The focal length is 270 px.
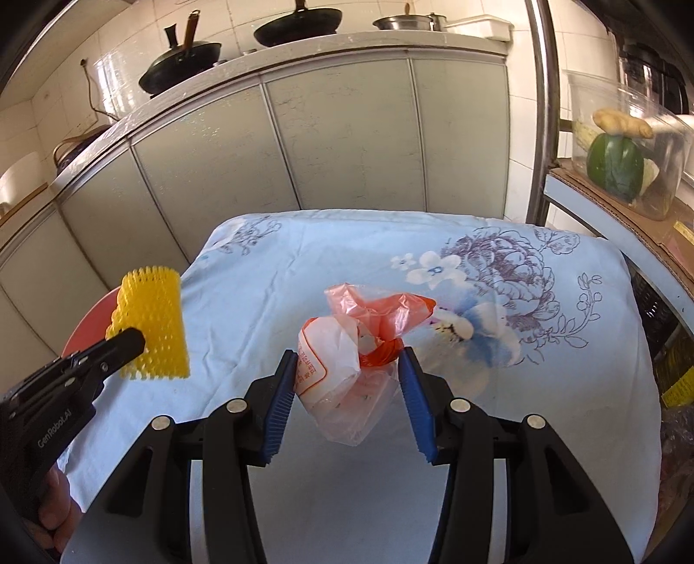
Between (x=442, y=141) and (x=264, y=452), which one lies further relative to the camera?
(x=442, y=141)

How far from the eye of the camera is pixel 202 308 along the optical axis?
10.15 inches

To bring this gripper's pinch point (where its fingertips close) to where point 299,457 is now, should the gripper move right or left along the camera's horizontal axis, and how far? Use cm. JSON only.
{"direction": "left", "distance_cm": 3.1}

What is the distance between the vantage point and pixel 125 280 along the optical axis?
0.146 m

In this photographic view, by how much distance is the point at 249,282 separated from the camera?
0.273 m

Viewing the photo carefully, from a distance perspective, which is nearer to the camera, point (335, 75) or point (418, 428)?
point (418, 428)

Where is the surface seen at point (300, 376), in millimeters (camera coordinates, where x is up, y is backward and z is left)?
(-40, -113, 21)

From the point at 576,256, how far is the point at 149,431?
32.3cm

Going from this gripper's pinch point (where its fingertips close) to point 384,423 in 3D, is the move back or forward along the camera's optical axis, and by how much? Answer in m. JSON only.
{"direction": "forward", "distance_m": 0.020}

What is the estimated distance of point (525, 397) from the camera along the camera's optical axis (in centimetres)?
13.6

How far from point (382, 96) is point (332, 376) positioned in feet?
2.438

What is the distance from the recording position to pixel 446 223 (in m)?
0.259

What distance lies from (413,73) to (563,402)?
80.1cm

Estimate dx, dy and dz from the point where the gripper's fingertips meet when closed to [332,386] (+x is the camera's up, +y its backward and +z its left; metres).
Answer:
(-0.004, 0.028, 0.007)

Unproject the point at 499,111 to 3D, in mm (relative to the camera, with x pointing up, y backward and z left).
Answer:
(600, -661, -523)

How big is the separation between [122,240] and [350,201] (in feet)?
2.491

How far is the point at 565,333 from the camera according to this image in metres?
0.156

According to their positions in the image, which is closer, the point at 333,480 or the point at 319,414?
the point at 319,414

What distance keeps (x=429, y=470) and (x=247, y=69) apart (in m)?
0.768

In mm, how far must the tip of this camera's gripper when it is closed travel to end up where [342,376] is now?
28

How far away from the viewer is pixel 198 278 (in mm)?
289

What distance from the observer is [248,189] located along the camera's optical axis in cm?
67.5

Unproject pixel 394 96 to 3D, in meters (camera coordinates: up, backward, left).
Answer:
(0.524, -0.595, -0.130)

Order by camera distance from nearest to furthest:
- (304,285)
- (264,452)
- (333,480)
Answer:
(264,452) < (333,480) < (304,285)

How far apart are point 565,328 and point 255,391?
0.720 feet

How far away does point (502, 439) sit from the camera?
0.205ft

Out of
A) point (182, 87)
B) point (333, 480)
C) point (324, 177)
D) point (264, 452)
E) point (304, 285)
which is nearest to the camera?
point (264, 452)
